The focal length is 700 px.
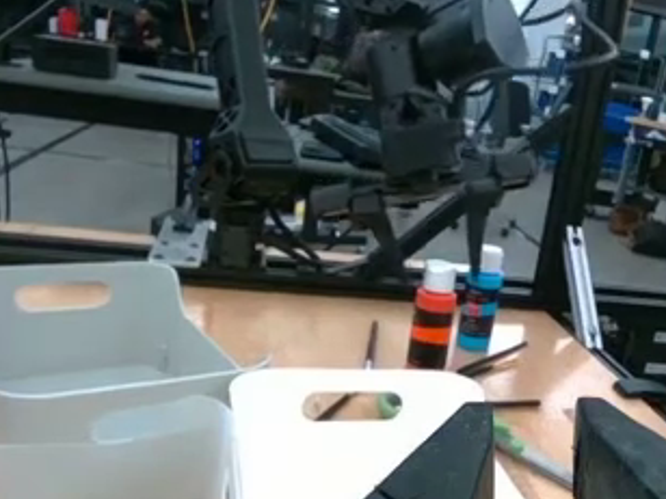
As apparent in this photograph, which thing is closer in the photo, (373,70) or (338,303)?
(373,70)

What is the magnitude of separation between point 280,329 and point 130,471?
31.8 centimetres

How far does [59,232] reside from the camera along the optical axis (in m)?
0.880

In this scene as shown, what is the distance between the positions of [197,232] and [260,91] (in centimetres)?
20.0

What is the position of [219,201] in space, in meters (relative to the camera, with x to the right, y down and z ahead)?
(-0.111, -0.047, 0.754)

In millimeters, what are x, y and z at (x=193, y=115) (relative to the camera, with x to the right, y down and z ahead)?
(-222, -218, 1235)

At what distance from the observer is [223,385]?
0.377 meters

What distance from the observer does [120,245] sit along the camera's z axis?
81.7 cm

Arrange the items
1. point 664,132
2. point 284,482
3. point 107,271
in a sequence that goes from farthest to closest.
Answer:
point 664,132 → point 107,271 → point 284,482

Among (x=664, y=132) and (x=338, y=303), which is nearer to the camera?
(x=338, y=303)

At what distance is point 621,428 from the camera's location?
86 mm

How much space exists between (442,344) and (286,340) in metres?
0.145

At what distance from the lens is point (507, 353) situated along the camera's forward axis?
66.0 centimetres

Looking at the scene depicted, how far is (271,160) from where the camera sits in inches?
28.20

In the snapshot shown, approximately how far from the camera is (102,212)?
3.524 metres

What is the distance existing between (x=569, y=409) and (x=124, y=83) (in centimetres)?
99.2

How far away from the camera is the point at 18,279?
1.677 ft

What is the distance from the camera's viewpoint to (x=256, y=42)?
724 mm

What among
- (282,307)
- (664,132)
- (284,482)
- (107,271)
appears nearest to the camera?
(284,482)

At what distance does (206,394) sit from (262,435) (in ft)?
0.119

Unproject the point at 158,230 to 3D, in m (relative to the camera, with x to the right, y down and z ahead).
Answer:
(-0.196, -0.021, 0.868)

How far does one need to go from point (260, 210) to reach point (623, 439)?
0.706 metres

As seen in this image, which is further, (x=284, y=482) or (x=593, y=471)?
(x=284, y=482)
